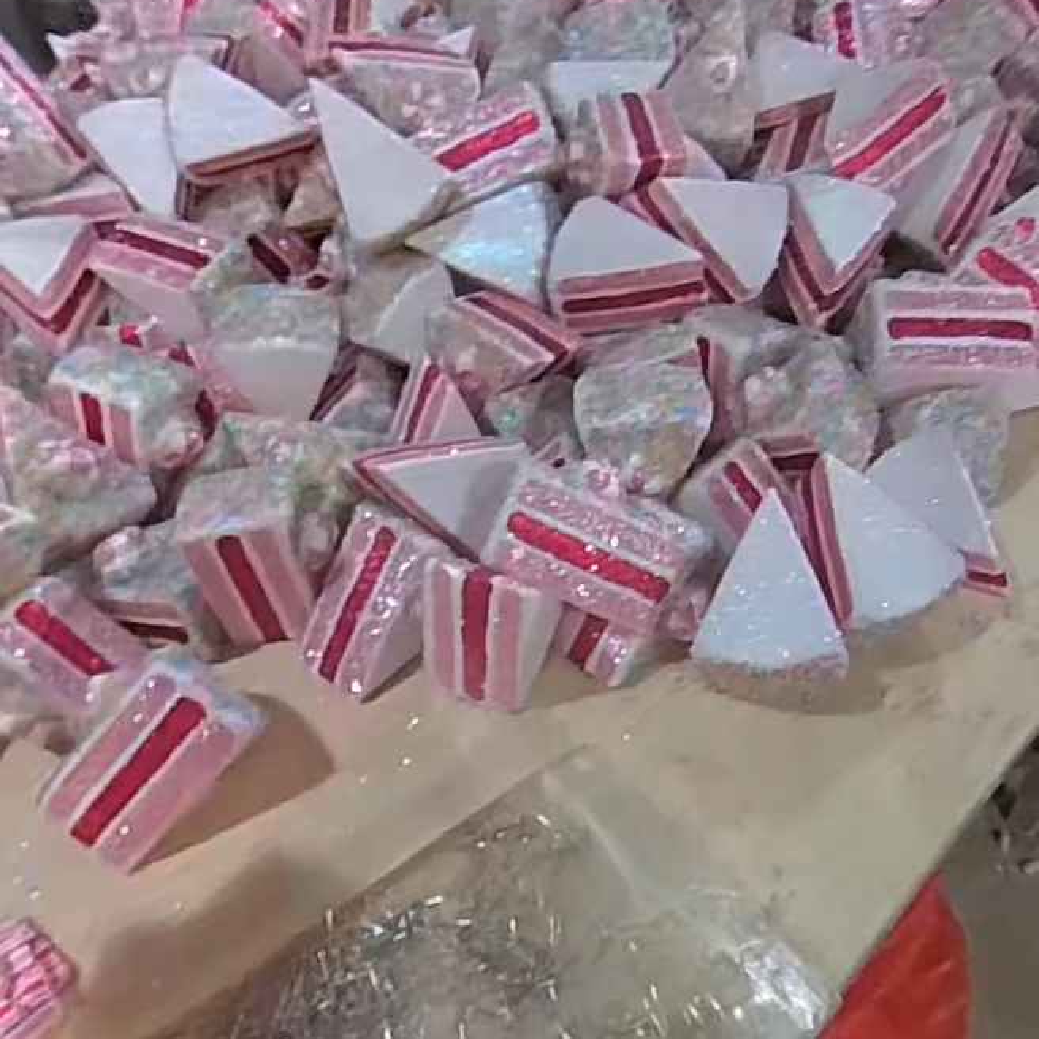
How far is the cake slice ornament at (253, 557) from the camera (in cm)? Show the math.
Endpoints: (245, 467), (245, 650)
True size ≈ 9.4 cm
Size in the image = 650 - 467 = 183 px
Focal length ≈ 930 px
Depth = focal length × true size / size in the image = 930 × 9.4 / 183 = 47.8 cm
